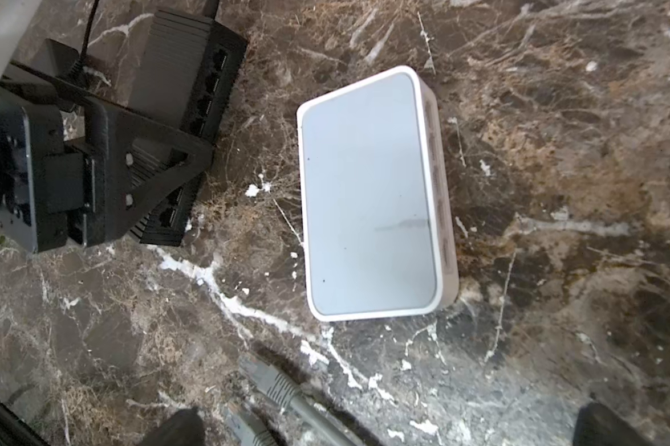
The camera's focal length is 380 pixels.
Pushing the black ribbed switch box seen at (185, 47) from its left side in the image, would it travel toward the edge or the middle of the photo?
the middle

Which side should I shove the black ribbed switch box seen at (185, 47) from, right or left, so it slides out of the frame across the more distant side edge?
left

